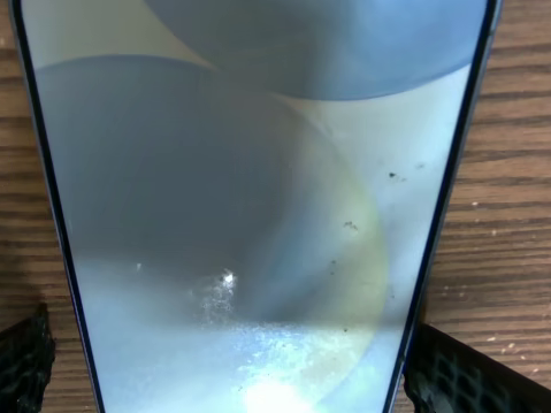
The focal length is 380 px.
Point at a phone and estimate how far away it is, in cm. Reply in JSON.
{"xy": [253, 120], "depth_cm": 7.0}
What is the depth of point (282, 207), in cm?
7.7
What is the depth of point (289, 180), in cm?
7.5
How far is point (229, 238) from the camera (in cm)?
8.0
